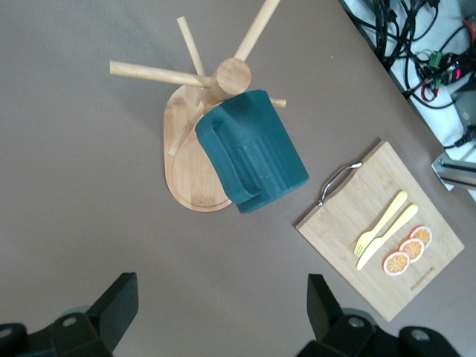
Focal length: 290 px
**Gripper-frame vertical error to the cup at (252, 151), in meters? Just the number. Count up as positive.**
+0.081

**If I wanted my jaws lined up with the cup at (252, 151), how far would I slide sideways, in meters? Just the number. Count left as positive.**
-0.021

**The cup at (252, 151): how far in front of the fingers, along the direction the hand points, in meters? Just the number.**
0.090

